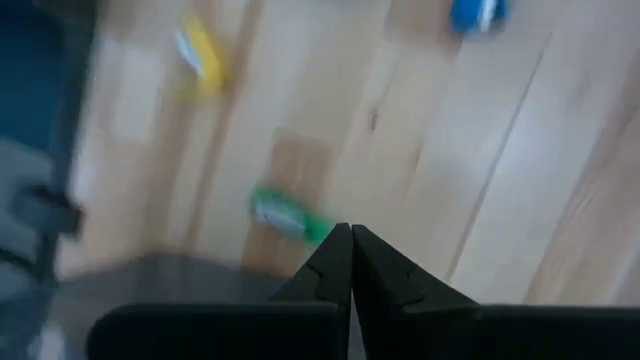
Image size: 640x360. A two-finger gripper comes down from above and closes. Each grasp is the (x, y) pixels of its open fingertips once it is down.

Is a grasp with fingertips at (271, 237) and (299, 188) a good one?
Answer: Yes

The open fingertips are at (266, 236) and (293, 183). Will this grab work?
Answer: Yes

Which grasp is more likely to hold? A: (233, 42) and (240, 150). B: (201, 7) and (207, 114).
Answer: B

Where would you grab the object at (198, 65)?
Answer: [[180, 75], [235, 40]]

